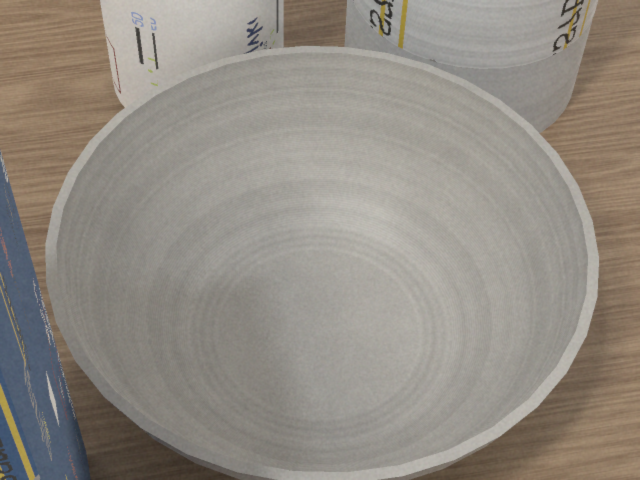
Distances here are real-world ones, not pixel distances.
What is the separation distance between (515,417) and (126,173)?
0.141 meters

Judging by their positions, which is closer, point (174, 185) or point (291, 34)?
point (174, 185)

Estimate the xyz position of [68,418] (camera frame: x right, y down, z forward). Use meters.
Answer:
(-0.061, 0.043, 0.278)

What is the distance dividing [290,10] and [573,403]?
198 mm

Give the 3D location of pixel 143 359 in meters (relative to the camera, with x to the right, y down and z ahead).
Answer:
(-0.051, 0.035, 0.330)

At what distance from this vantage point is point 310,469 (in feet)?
1.016

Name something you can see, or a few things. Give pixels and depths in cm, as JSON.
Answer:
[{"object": "bowl", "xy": [321, 265], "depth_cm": 37.1}]

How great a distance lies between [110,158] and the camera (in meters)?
0.342

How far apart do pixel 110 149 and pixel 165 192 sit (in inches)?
1.05

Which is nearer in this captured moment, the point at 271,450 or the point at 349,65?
the point at 271,450

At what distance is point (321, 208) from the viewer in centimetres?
38.0

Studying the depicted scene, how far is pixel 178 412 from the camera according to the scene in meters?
0.320

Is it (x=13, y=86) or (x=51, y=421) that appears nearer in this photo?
(x=51, y=421)

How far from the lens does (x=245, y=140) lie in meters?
0.372

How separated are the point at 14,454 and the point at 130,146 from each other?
18.9 cm

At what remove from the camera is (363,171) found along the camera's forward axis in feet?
1.240

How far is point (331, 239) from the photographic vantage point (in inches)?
14.83

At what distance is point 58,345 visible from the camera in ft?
1.162
